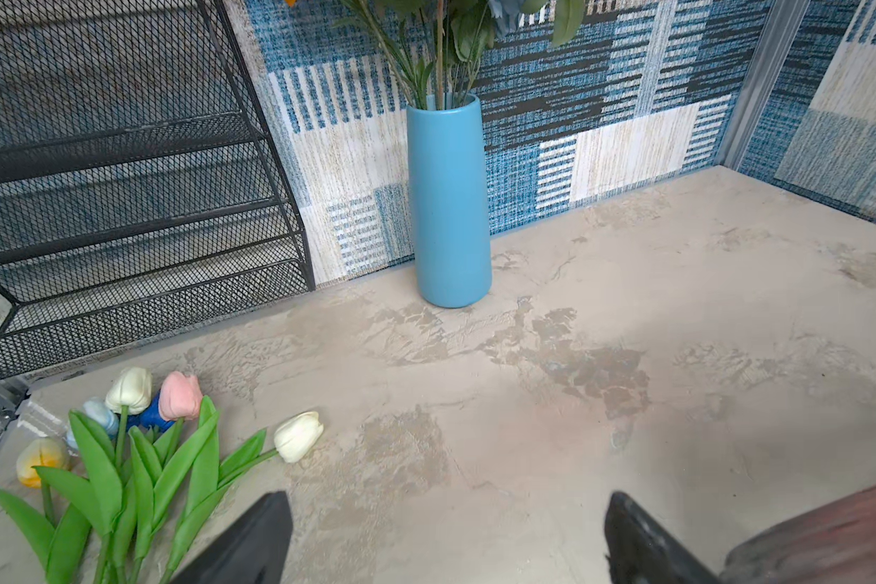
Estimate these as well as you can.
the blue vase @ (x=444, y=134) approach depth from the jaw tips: 11.9 inches
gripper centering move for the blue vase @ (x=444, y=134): 0.2 inches to the right and 2.9 inches up
